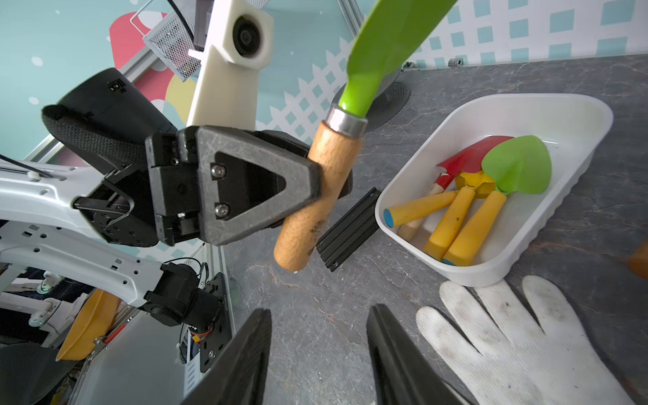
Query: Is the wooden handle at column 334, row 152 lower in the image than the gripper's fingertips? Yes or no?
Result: No.
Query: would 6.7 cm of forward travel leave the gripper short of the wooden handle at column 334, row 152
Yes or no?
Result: No.
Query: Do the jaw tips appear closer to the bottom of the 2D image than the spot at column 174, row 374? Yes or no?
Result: No.
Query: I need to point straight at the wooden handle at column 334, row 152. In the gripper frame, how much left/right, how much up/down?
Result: Right by 0.6 cm and up by 5.7 cm.
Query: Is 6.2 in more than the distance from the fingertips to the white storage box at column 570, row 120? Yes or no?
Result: No.
